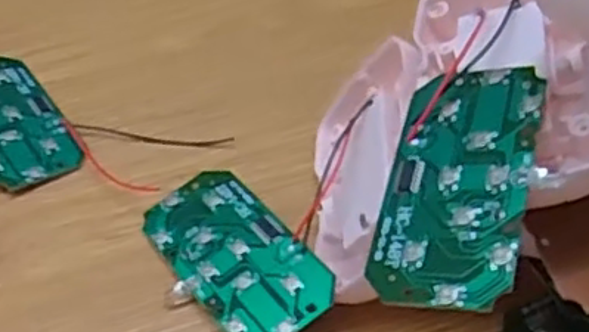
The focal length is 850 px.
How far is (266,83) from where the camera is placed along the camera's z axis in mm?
339

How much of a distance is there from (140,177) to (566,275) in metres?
0.154

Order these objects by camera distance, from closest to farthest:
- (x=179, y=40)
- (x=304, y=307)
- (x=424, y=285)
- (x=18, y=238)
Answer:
(x=424, y=285) < (x=304, y=307) < (x=18, y=238) < (x=179, y=40)

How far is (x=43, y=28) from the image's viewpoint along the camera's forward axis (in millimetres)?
365

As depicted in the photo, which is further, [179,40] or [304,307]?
[179,40]

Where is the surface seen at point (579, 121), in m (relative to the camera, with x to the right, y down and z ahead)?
(0.076, -0.012, 0.229)

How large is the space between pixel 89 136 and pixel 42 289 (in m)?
0.071

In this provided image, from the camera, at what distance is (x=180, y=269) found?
0.908ft

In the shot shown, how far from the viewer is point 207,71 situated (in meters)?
0.346

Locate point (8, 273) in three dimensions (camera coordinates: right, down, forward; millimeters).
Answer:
(-95, 36, 277)

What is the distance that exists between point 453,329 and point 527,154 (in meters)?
0.077

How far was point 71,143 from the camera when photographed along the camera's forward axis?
12.42 inches

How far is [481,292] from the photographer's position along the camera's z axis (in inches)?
7.85

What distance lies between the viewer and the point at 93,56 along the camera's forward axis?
352mm

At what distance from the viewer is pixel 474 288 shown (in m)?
0.201

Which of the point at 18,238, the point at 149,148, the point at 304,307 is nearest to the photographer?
the point at 304,307

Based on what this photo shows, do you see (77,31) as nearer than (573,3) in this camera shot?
No

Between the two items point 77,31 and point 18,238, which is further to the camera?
point 77,31

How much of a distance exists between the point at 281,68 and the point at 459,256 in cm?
15.5

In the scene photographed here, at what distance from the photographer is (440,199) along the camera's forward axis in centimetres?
22.0

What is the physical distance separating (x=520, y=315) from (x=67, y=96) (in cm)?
19.2

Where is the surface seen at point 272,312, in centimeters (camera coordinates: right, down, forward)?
(-0.7, 4.5, 25.9)

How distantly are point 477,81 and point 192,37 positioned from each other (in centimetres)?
15.6
